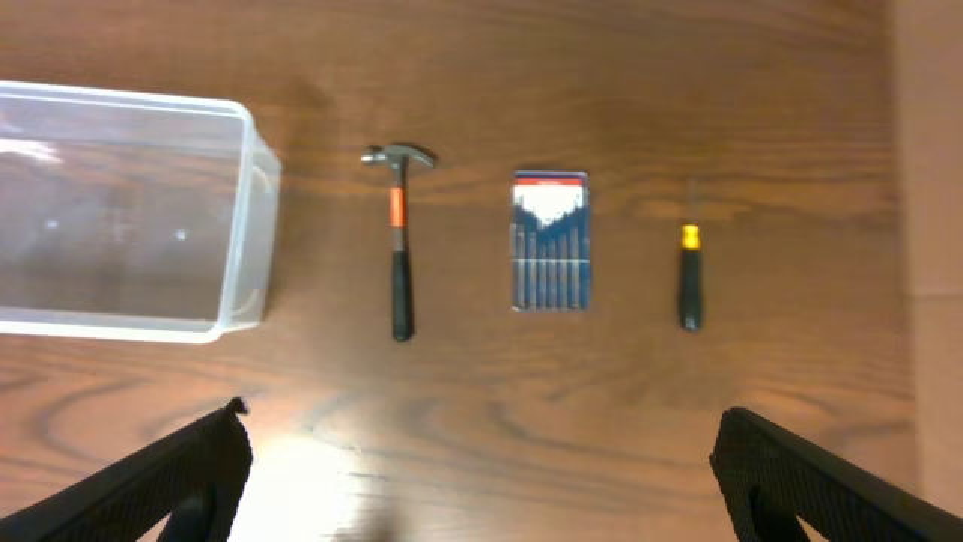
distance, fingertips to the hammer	16 inches.
